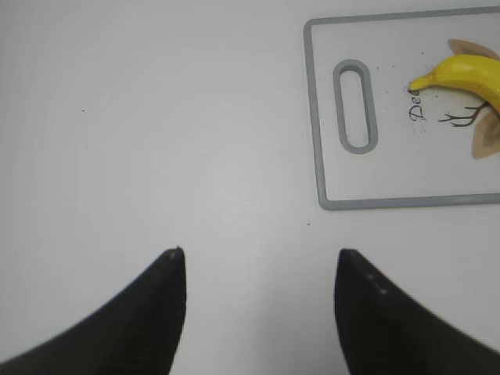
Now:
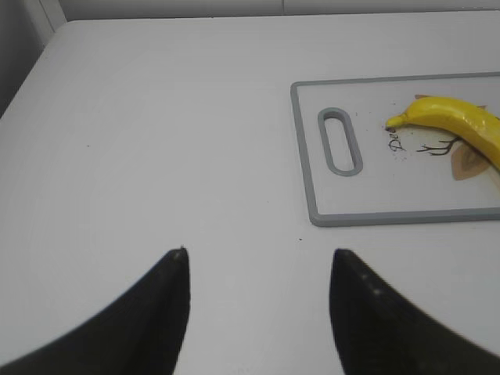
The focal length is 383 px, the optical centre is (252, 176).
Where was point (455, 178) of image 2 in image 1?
[474, 156]
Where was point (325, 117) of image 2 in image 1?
[341, 72]
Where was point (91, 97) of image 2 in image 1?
[77, 40]
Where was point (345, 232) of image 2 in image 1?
[352, 218]
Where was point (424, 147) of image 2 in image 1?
[447, 116]
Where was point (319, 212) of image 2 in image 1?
[328, 198]
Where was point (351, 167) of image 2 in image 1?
[365, 142]
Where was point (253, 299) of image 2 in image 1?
[262, 286]
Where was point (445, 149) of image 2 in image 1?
[470, 118]
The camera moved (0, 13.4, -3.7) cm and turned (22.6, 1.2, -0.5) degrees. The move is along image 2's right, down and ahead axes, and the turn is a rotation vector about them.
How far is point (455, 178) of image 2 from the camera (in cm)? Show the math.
Same point in image 1: (474, 156)
Lens distortion: small
Corrected for the turn = (474, 156) rotated by (-22.6, -1.2, 0.5) degrees = (476, 314)
Shift in y = 314 - 178 = 136 px
Pixels from centre = 314 - 176 = 138 px
Depth = (focal length * move down - pixels from centre * move ahead) / shift = (383 * 13.4 - 138 * (-3.7)) / 136 = (5132.2 - (-510.6)) / 136 = 5642.8 / 136 = 41.5 cm
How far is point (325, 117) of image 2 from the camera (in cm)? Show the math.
Same point in image 1: (341, 72)
Lens distortion: small
Corrected for the turn = (341, 72) rotated by (-22.6, -1.2, 0.5) degrees = (330, 227)
Shift in y = 227 - 117 = 110 px
Pixels from centre = 227 - 176 = 51 px
Depth = (focal length * move down - pixels from centre * move ahead) / shift = (383 * 13.4 - 51 * (-3.7)) / 110 = (5132.2 - (-188.7)) / 110 = 5320.9 / 110 = 48.4 cm
